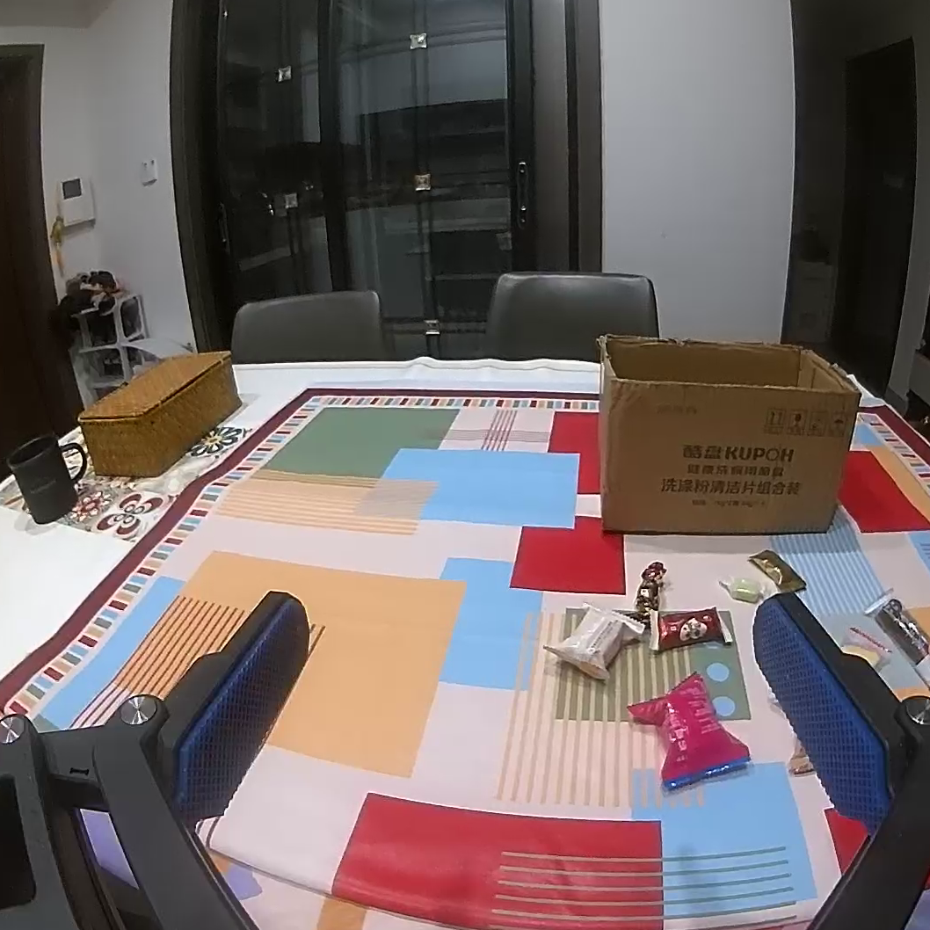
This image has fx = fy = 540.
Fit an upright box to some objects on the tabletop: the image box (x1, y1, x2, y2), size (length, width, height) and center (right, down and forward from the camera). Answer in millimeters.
- red snack packet: [628, 673, 750, 790]; [68, 54, 29]; [132, 167, 282] mm
- white candy wrapper: [546, 605, 645, 680]; [61, 40, 25]; [92, 128, 361] mm
- red snack packet: [650, 608, 731, 651]; [57, 19, 18]; [163, 125, 362] mm

